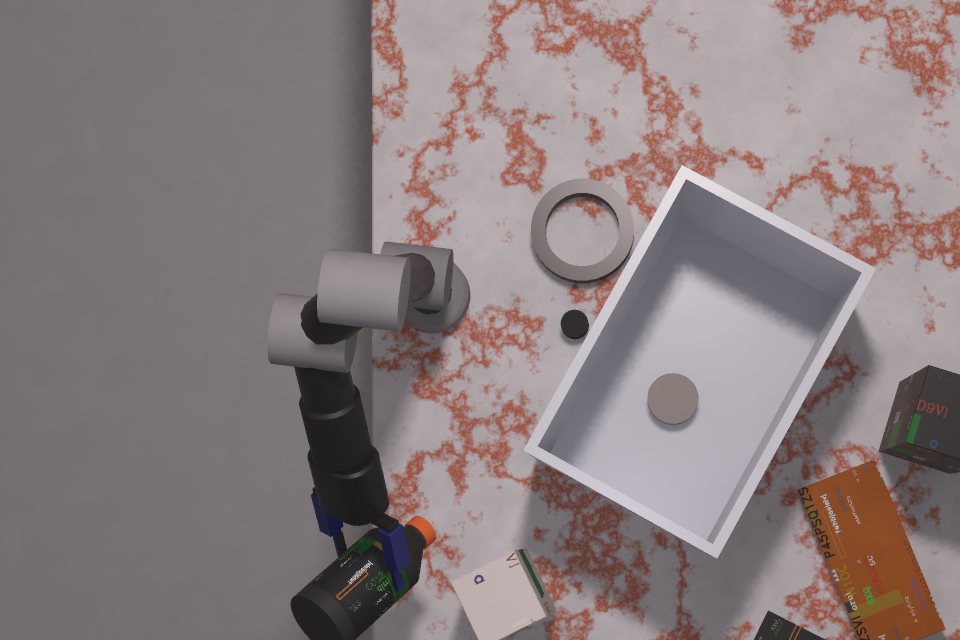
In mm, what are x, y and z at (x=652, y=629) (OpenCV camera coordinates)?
(174, 312, 1968)

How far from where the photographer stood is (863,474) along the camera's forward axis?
1941 mm

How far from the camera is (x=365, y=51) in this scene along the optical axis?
2.719 meters

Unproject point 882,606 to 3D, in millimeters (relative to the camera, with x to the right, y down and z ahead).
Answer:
(397, 283, 1926)

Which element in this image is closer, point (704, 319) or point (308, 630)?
point (308, 630)

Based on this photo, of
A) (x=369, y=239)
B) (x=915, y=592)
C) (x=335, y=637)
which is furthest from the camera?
(x=369, y=239)

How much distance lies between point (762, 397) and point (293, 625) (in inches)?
36.08

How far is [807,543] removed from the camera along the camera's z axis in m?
1.964

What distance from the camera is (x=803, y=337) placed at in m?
1.984

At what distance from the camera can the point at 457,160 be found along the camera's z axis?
2036mm

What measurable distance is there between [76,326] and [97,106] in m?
0.312

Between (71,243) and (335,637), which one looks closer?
(335,637)

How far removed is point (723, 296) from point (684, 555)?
26.7 cm

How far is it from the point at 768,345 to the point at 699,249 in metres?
0.121

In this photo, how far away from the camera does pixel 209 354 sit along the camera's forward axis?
2.691m

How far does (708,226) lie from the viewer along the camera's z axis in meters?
1.976

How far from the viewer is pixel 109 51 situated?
2.749 metres
